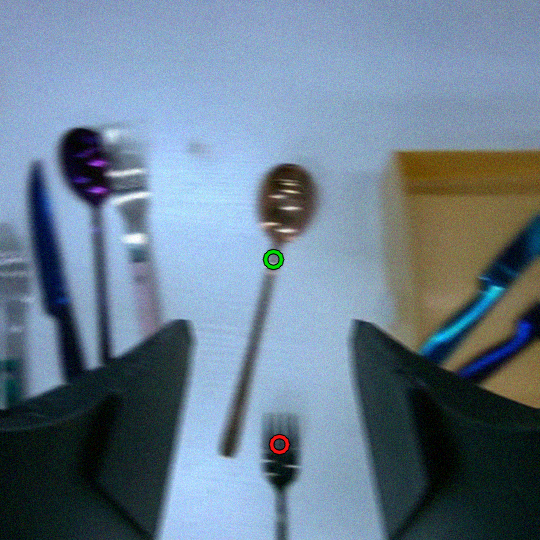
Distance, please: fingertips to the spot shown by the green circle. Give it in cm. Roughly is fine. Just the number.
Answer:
17
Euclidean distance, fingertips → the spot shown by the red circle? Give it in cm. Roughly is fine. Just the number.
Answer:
19
